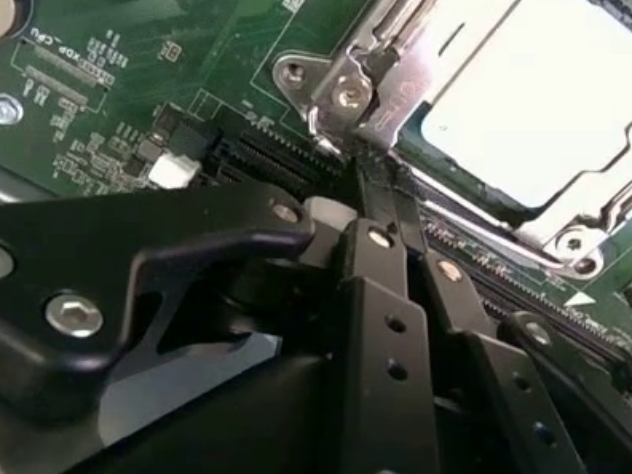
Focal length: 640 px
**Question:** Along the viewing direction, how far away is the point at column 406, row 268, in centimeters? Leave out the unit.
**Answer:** 11.5

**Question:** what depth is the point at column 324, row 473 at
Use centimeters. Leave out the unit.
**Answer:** 6.6

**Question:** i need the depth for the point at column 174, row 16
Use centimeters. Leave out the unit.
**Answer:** 13.7

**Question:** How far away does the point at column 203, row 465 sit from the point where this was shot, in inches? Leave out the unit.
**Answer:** 2.6

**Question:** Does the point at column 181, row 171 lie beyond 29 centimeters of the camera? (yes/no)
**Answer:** no

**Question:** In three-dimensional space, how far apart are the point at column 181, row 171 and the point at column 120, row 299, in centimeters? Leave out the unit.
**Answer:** 6.7

